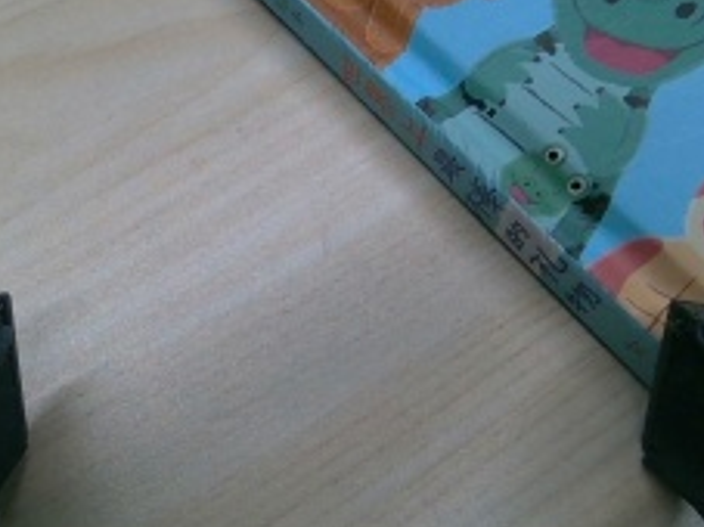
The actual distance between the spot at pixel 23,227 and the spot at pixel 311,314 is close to 5 centimeters.
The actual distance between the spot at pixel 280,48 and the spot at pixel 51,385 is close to 8 centimeters.
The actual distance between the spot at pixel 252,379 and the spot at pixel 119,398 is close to 2 centimeters.
